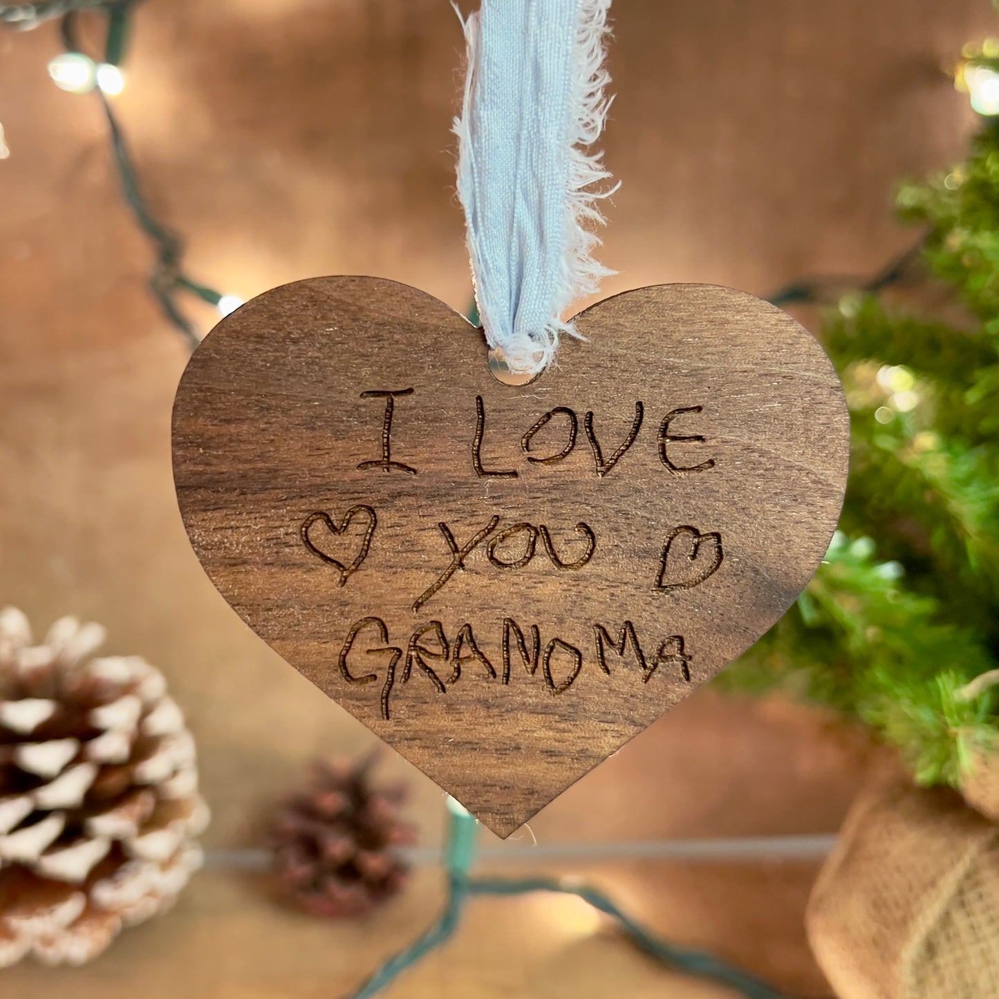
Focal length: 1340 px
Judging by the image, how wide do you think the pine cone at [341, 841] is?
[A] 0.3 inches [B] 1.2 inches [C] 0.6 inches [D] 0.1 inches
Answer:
B
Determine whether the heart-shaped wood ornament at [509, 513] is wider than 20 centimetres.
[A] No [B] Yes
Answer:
A
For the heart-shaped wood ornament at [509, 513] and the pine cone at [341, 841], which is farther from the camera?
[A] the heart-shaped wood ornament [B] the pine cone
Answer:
B
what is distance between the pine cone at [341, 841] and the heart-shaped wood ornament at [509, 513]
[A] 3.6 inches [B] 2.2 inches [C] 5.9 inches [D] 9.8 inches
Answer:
A
